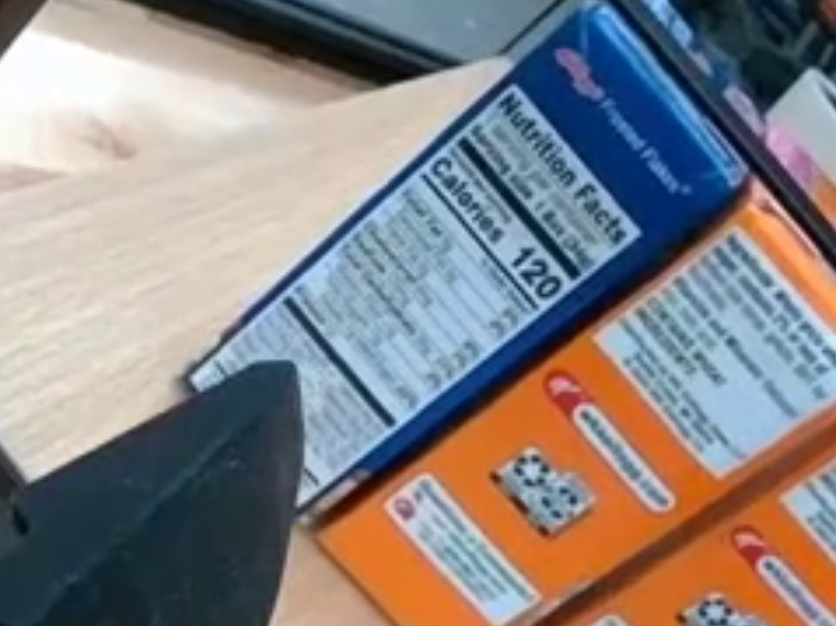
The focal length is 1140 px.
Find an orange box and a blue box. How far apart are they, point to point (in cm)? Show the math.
Orange box: at (736, 354), depth ~ 19.5 cm
Blue box: at (582, 173), depth ~ 19.3 cm
Gap across the image ~ 4.1 cm
Depth gap = 19.5 - 19.3 = 0.2 cm
Total distance = sqrt(gap across the image**2 + depth gap**2) = sqrt(4.1**2 + 0.2**2) = 4.1 cm
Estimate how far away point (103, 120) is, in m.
0.383
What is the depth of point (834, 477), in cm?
20.3
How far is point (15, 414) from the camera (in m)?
0.207
